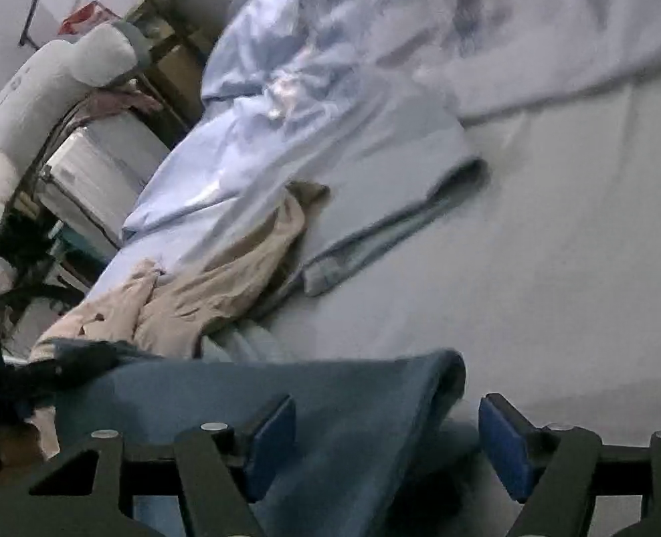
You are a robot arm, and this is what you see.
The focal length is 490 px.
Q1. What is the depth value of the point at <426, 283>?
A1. 12.4 inches.

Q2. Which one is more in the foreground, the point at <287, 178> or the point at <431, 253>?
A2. The point at <431, 253>.

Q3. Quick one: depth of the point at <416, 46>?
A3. 22.4 inches.

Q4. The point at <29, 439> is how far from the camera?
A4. 11.3 inches.

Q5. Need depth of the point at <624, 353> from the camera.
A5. 7.6 inches.

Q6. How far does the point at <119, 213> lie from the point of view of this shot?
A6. 53.9 inches.

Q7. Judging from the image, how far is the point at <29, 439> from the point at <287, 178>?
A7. 14.8 inches.

